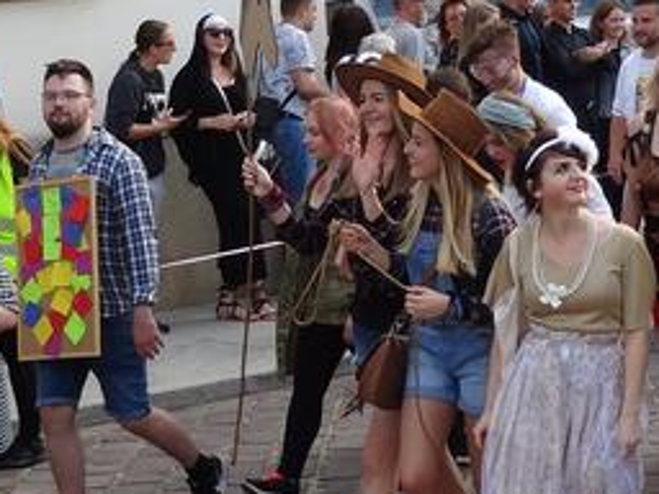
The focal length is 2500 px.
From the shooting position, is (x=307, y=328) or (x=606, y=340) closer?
(x=606, y=340)

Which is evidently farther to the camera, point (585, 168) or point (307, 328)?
point (307, 328)

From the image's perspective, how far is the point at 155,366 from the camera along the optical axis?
12047mm

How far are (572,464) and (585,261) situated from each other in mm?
566

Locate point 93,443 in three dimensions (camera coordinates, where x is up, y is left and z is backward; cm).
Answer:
(-84, 100, -1065)

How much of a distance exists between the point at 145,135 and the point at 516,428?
6139 mm

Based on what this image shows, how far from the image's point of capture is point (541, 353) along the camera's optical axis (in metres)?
6.99

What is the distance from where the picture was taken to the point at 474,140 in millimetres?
7643

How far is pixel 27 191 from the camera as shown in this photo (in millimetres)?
8809

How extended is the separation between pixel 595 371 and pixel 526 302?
11.2 inches

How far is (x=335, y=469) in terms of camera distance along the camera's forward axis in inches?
389

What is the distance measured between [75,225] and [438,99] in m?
1.68

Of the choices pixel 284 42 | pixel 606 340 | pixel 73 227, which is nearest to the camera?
pixel 606 340

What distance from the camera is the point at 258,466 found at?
10077 millimetres

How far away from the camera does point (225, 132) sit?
13.1m

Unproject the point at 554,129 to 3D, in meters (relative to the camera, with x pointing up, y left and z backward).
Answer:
(0.38, -0.73, -8.10)

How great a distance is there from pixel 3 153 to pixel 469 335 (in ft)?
10.5

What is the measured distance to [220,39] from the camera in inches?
513

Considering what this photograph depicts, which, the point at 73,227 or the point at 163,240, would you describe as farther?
the point at 163,240

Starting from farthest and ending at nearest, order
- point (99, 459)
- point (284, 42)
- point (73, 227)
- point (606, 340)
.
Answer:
point (284, 42) > point (99, 459) > point (73, 227) > point (606, 340)

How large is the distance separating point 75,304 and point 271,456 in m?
1.81

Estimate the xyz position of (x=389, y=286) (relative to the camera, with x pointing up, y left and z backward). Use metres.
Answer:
(-0.12, -0.19, -7.81)

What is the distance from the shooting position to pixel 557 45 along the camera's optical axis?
14.4m
